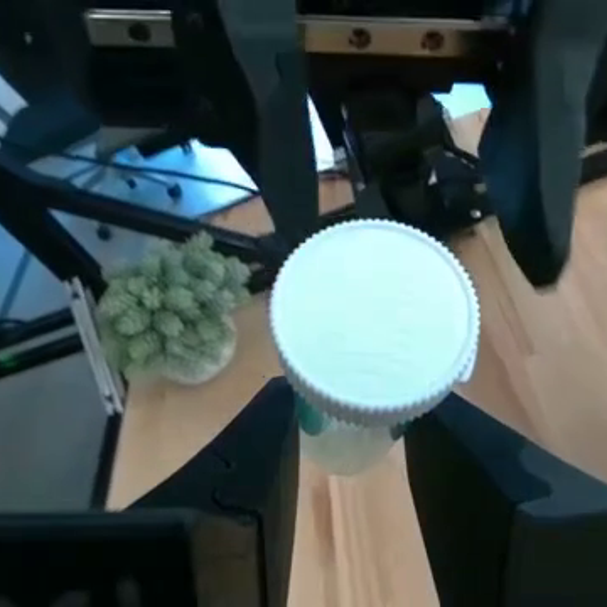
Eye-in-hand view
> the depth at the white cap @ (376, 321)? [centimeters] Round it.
7 cm
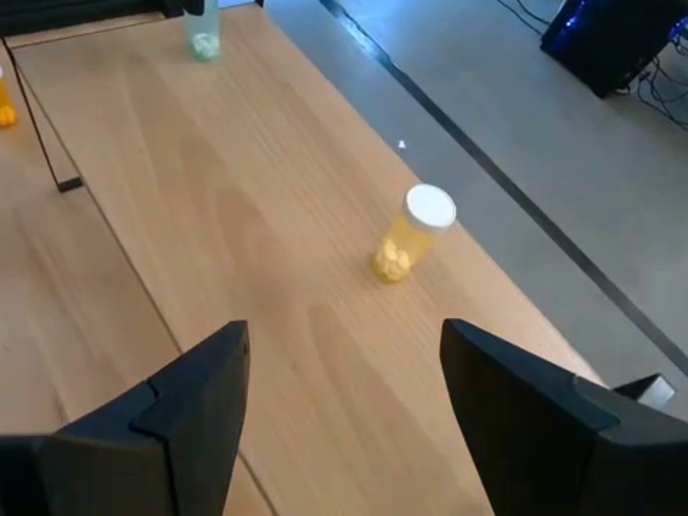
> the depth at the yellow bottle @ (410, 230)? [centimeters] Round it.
24 cm
